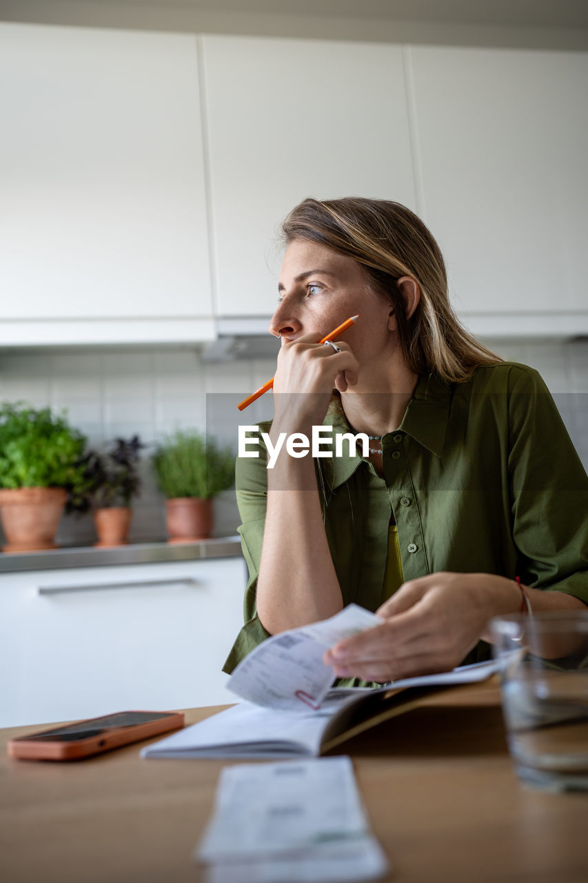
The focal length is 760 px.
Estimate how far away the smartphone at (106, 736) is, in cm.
63.6
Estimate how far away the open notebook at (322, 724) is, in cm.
59.5
